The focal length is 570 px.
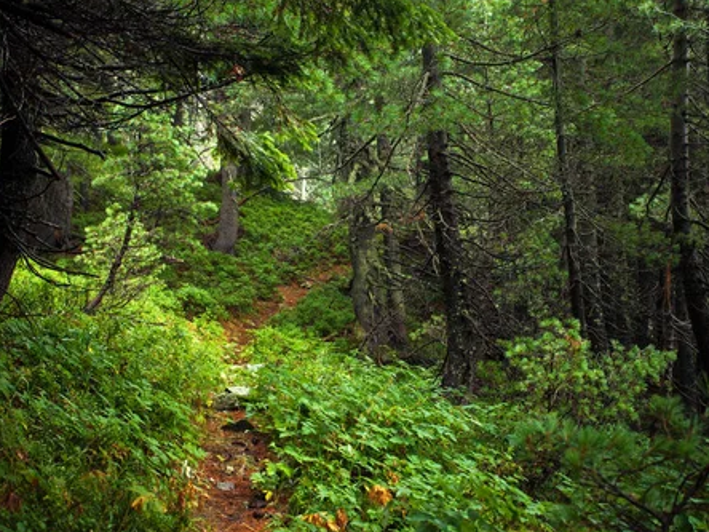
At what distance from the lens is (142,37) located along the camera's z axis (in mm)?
3952

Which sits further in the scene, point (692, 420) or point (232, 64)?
point (232, 64)

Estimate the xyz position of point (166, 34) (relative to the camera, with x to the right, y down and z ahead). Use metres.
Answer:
(-1.35, -1.66, 4.09)

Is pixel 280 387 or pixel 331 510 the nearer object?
pixel 331 510

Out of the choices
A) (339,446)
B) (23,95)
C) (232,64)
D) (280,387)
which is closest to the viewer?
(23,95)

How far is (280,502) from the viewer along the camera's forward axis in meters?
5.08

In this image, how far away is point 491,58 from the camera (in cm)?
936

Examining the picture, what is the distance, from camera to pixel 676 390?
38.7 ft

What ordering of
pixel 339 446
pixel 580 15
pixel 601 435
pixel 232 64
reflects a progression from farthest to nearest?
1. pixel 580 15
2. pixel 339 446
3. pixel 232 64
4. pixel 601 435

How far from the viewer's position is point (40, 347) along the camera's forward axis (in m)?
5.42

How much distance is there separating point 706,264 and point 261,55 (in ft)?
33.6

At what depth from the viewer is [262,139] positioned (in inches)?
231

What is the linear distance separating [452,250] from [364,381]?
2.37 m

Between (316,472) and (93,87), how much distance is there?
3.95 metres

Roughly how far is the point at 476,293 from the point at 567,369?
2495mm

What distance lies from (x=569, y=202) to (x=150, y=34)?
762 cm

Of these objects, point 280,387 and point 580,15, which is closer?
point 280,387

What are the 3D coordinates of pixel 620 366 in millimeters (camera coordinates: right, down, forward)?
(3790, 1444, 8279)

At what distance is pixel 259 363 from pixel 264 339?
105 inches

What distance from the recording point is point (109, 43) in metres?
3.98

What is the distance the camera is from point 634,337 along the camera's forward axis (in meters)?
18.4

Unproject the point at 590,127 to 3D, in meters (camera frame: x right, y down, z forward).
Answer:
(3.64, -2.15, 9.09)

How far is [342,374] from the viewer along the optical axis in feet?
27.1
